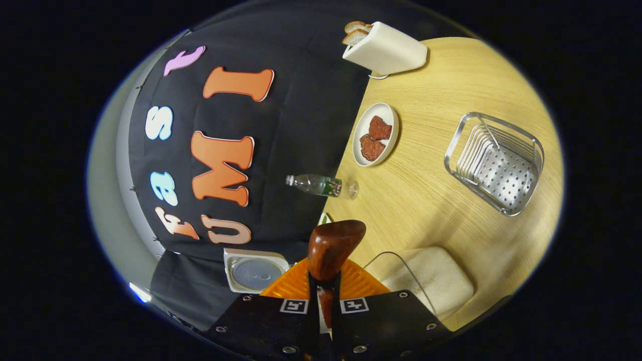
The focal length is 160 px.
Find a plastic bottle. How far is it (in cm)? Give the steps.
Position in the image: (317, 184)
Opposite edges: (285, 179), (357, 191)
Size in the image = sqrt((357 - 285)**2 + (191 - 179)**2) = 73 px
Actual size ~ 21.3 cm
Distance from the camera = focal length * actual size / size in the image = 160 * 21.3 / 73 = 46.7 cm
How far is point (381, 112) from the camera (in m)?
0.392
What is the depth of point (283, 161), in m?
0.626
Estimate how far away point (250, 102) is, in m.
0.476
